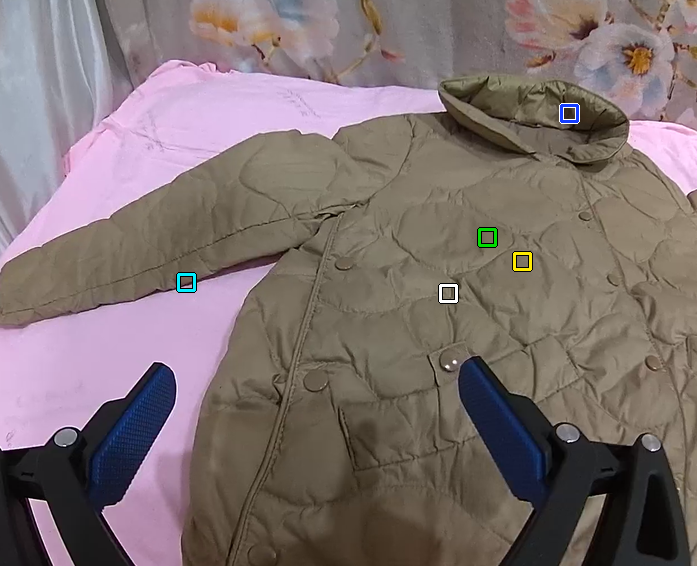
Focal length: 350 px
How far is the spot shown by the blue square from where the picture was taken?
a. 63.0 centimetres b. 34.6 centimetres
b
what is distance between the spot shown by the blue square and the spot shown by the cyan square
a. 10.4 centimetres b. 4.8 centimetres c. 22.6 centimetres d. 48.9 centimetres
d
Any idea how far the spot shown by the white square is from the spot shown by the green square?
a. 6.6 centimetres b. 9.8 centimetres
a
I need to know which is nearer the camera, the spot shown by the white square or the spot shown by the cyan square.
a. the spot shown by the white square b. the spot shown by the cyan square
a
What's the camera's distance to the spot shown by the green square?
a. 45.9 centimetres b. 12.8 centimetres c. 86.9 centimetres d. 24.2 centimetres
d
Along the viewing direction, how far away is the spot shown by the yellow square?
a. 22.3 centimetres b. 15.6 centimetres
a
